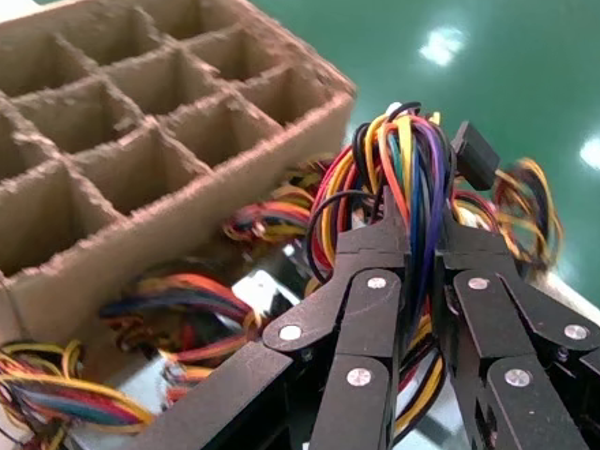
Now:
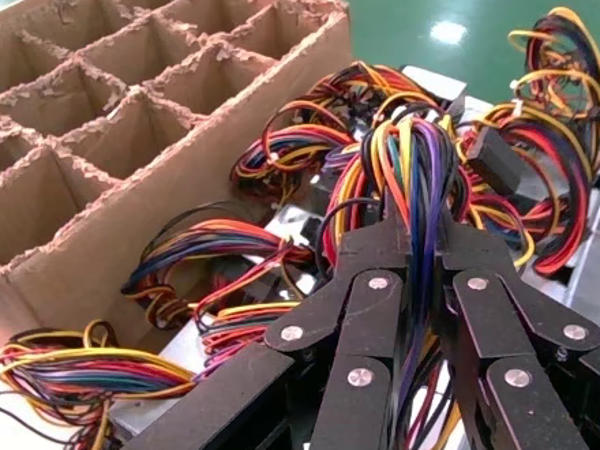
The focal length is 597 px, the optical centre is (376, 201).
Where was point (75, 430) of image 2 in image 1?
[28, 428]
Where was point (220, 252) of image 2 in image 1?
[195, 308]
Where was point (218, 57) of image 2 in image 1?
[231, 107]
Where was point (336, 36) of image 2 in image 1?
[338, 118]
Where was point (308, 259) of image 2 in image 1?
hidden
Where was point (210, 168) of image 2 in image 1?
[202, 224]
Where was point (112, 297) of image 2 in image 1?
[89, 318]
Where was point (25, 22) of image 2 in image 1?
[61, 24]
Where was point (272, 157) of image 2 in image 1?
[257, 227]
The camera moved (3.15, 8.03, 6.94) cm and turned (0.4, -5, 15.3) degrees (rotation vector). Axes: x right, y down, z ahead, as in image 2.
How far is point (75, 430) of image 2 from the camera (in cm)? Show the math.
In image 1: (28, 428)
Lens distortion: small
Without the rotation = (28, 428) rotated by (-0.4, 5, -15.3) degrees = (162, 497)
Parallax in x = 162 - 75 = 87 px
Pixels from centre = 162 - 376 = -214 px
Depth = (focal length × move right - pixels from centre × move ahead) / parallax = (597 × 3.15 - (-214) × 6.94) / 87 = (1880.55 - (-1485.16)) / 87 = 3365.71 / 87 = 38.7 cm
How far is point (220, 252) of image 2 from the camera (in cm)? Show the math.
In image 1: (195, 308)
Lens distortion: small
Without the rotation = (195, 308) rotated by (-0.4, 5, -15.3) degrees = (284, 346)
Parallax in y = 346 - 252 = 94 px
Pixels from centre = 346 - 201 = 145 px
Depth = (focal length × move down - pixels from centre × move ahead) / parallax = (597 × 8.03 - 145 × 6.94) / 94 = (4793.91 - 1006.3) / 94 = 3787.61 / 94 = 40.3 cm
